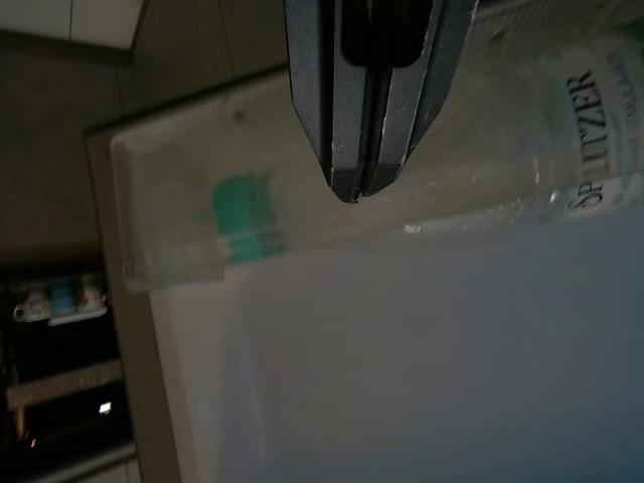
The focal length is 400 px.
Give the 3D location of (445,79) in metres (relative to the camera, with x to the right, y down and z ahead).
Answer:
(0.022, -0.030, 0.072)

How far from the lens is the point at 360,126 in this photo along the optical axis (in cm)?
7.7

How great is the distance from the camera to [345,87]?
0.070 metres

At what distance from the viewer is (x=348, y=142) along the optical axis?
0.081 meters

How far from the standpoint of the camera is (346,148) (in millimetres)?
83

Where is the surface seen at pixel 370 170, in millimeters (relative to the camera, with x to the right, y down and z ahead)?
(11, -17, 91)

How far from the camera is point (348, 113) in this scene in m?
0.075

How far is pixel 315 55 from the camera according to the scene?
0.067m

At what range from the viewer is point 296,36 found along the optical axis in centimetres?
6.5

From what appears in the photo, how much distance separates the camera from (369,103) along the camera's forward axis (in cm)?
7.3

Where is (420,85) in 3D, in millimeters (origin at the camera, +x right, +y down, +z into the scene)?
(17, -29, 71)

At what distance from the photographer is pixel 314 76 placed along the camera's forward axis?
0.070 meters
